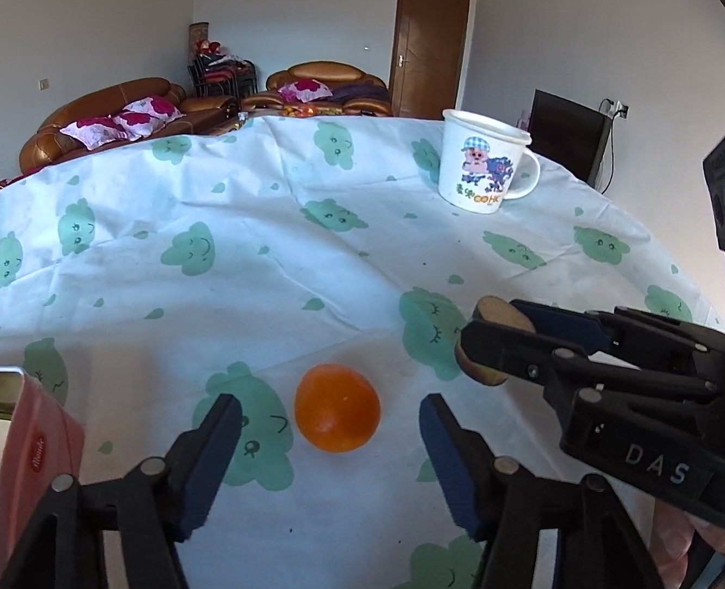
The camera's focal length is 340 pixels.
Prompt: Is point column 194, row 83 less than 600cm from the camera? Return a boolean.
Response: true

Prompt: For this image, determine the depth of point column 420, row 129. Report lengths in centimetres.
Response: 40.0cm

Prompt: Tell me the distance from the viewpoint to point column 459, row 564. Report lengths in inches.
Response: 3.8in

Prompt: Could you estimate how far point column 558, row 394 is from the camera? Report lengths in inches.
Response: 3.5in

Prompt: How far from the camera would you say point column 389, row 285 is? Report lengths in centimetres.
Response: 20.3cm

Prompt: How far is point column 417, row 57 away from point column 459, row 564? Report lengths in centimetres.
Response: 447.1cm

